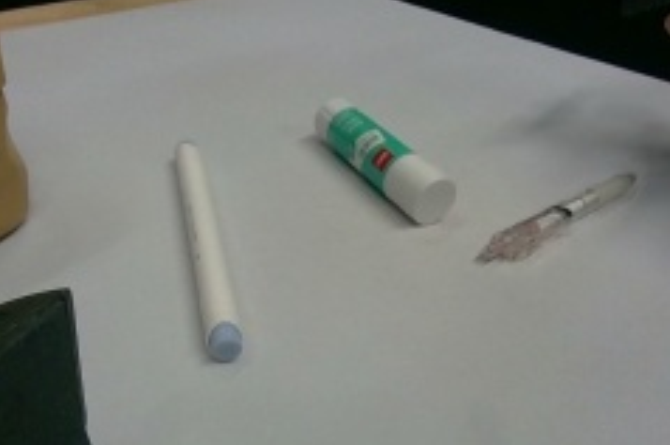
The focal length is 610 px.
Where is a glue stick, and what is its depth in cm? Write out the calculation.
Pixel: (409, 181)
Endpoints: (368, 179), (399, 142)
Size in pixels = √((399 - 368)² + (179 - 142)²) = 48 px
Physical size ≈ 2.3 cm
Depth = focal length · physical size / size in pixels = 610 · 2.3 / 48 = 29.2 cm
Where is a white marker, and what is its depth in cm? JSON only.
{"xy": [218, 308], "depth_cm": 21.3}
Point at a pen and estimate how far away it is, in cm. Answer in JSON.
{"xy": [516, 240], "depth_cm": 28.9}
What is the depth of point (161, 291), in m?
0.23
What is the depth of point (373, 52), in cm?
49.7
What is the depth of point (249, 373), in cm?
20.6
